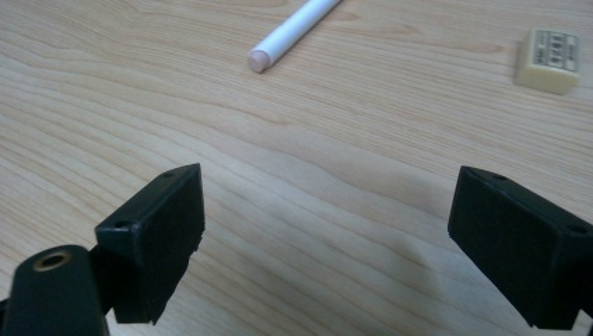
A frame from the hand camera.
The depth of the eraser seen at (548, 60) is 6 in.
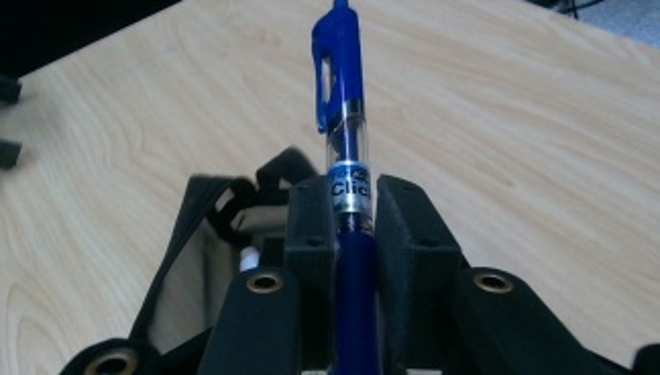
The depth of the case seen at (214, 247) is 11 in.
